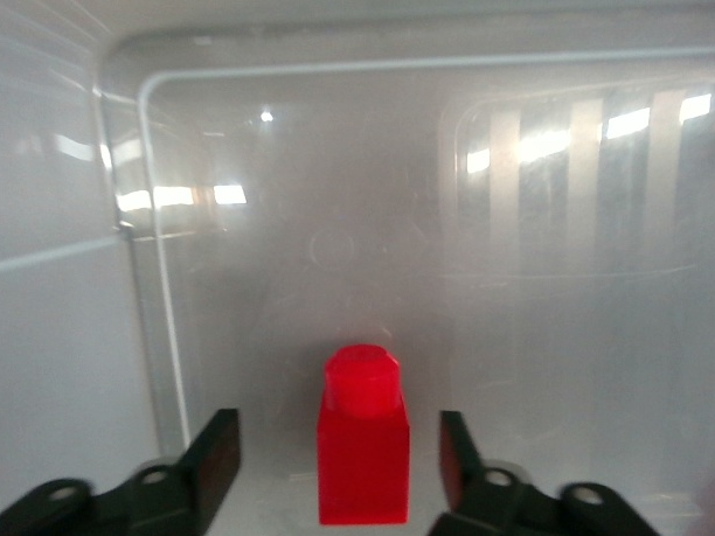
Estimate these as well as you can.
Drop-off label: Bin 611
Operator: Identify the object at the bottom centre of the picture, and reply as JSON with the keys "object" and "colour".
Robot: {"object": "small block with a rounded knob at one end", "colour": "red"}
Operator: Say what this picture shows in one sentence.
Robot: A small red block with a rounded knob sits between two black gripper fingers on a shiny, pale plastic-like surface.
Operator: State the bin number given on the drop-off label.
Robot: Bin 611
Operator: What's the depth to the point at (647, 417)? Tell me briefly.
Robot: Looks like 0.186 m.
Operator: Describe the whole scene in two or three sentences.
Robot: The camera looks into what seems to be a translucent or greyish plastic container with rounded corners and raised edges. Bright lights reflect off its glossy surface, mostly near the upper left and upper right. Near the bottom, a red block lies between the two black fingers of a gripper.
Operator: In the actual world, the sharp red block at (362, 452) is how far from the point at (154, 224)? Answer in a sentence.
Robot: It comes to 0.114 m.
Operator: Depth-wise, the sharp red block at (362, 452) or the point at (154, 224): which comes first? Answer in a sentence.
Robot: The sharp red block is the nearer one.
